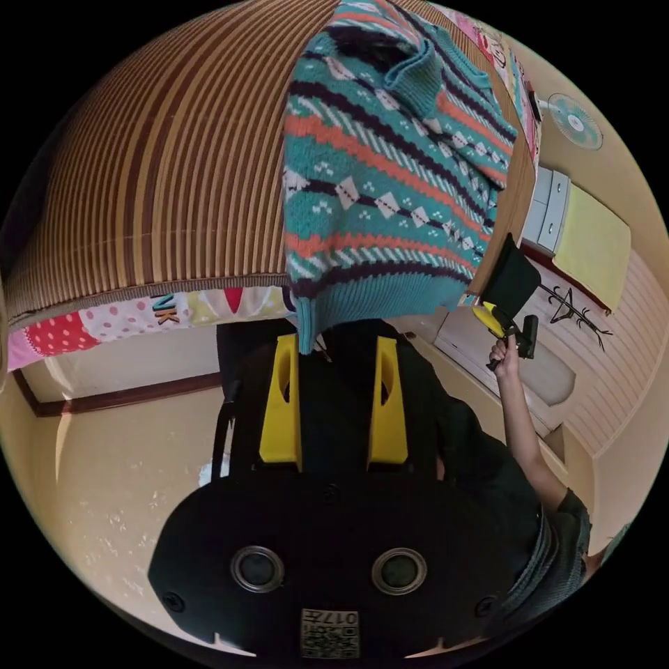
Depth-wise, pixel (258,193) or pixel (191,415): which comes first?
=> pixel (258,193)
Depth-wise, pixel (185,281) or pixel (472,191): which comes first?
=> pixel (185,281)
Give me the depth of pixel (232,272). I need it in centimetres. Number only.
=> 14.7
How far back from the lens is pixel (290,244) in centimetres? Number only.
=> 14.2
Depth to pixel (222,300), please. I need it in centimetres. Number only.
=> 15.9
